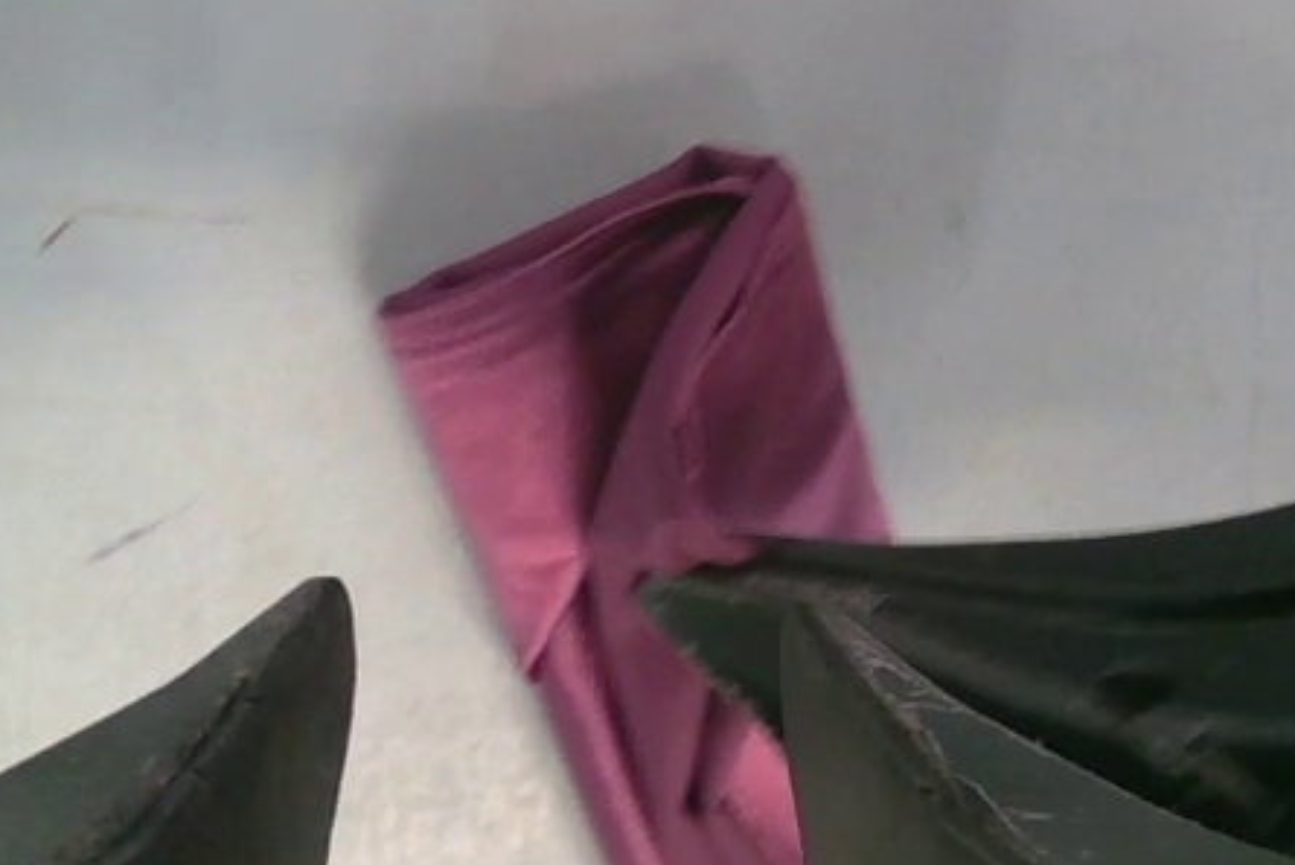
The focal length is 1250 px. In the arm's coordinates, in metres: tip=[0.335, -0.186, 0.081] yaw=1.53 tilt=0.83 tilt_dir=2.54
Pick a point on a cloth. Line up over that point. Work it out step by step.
Cloth: at (618, 359)
Spot straight below the gripper: (350, 513)
Offset right in the picture ≈ 0.045 m
Offset up in the picture ≈ 0.025 m
Picture right, in the arm's axes = (cos(yaw), sin(yaw)) = (cos(1.53), sin(1.53)) = (0.041, 0.999)
Picture up, in the arm's axes = (-sin(yaw), cos(yaw)) = (-0.999, 0.041)
Move = offset right * picture right + offset up * picture up = 0.045 * (0.041, 0.999) + 0.025 * (-0.999, 0.041) = (-0.023, 0.046) m
New position = tip + move = (0.335, -0.186) + (-0.023, 0.046) = (0.312, -0.140) m
Distance to move = sqrt((-0.023)^2 + 0.046^2) = 0.051 m
Already lined up (within 0.02 m)? 0.051 >= 0.02, so no
